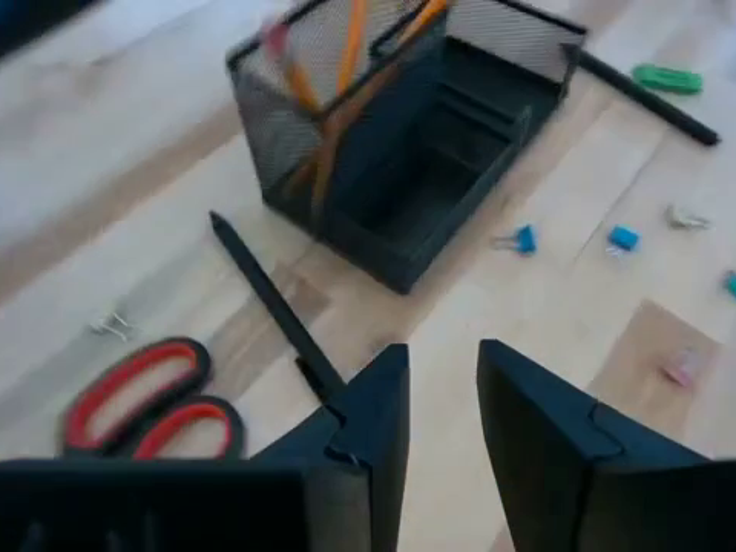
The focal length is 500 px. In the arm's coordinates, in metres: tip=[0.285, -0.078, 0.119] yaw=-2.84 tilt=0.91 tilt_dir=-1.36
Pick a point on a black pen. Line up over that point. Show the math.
Black pen: at (272, 301)
Going straight down, the gripper lands at: (390, 480)
Gap right in the image ≈ -0.063 m
Gap up in the image ≈ 0.088 m
Image right, in the arm's axes = (cos(yaw), sin(yaw)) = (cos(-2.84), sin(-2.84)) = (-0.955, -0.297)
Image up, in the arm's axes = (-sin(yaw), cos(yaw)) = (0.297, -0.955)
Move = gap right × image right + gap up × image up = -0.063 × (-0.955, -0.297) + 0.088 × (0.297, -0.955) = (0.086, -0.065) m
Goal = tip + move = (0.285, -0.078) + (0.086, -0.065) = (0.371, -0.143) m
Length of the move = √(0.086² + (-0.065)²) = 0.108 m
Lined up before the move (within 0.02 m)? 0.108 ≥ 0.02, so no
